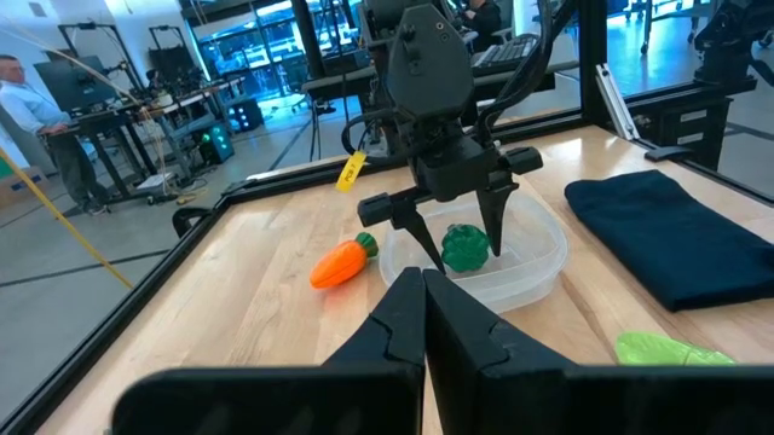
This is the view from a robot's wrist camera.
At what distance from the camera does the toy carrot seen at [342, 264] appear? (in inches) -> 17.4 inches.
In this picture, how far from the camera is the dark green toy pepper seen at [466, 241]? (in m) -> 0.396 metres.
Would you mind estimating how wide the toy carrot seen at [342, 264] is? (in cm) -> 3.9 centimetres.
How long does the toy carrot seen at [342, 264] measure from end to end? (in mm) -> 88 millimetres.
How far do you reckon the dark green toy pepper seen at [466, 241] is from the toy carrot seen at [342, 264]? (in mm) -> 141 millimetres.
